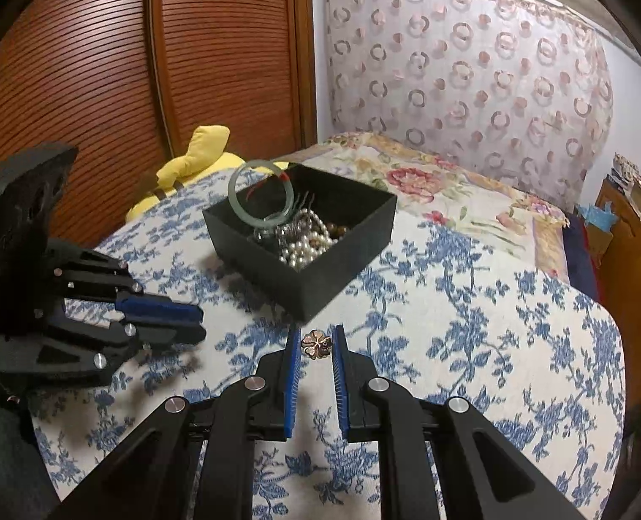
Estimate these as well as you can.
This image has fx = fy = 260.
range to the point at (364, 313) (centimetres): 20
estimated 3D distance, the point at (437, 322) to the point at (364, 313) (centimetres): 6
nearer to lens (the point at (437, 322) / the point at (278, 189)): point at (437, 322)
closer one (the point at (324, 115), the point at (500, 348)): point at (500, 348)
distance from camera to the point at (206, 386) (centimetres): 15
